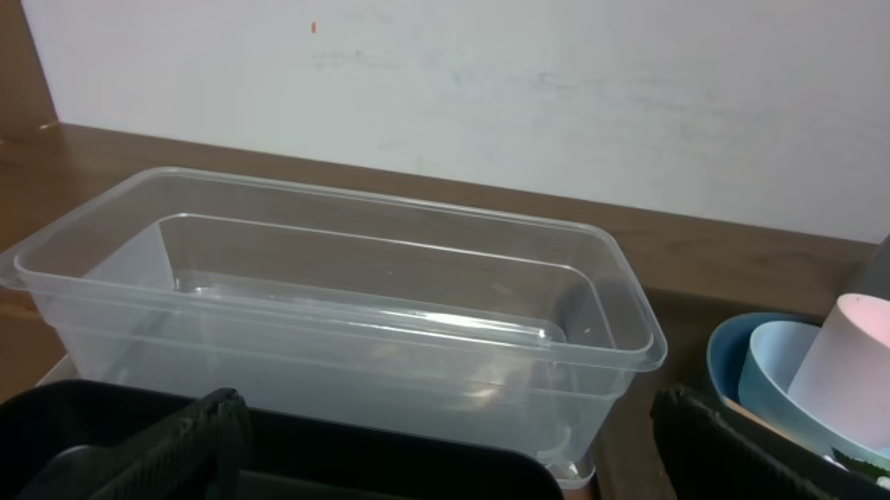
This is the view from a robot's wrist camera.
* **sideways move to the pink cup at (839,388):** 24.5 cm right
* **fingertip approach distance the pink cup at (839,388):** 14.4 cm
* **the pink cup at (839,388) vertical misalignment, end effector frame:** 12.9 cm down
